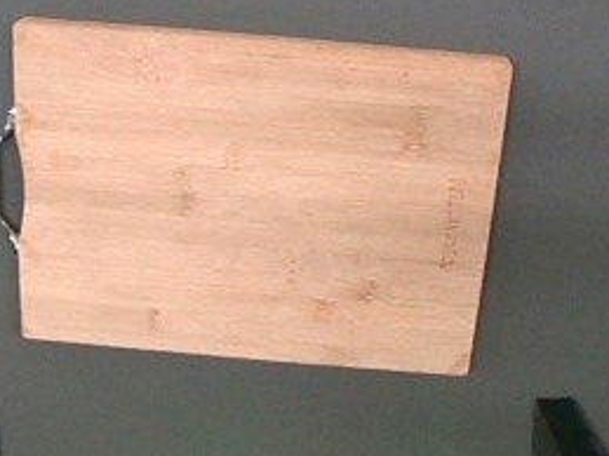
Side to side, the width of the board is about 13.0 in.
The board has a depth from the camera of 24.9 in.
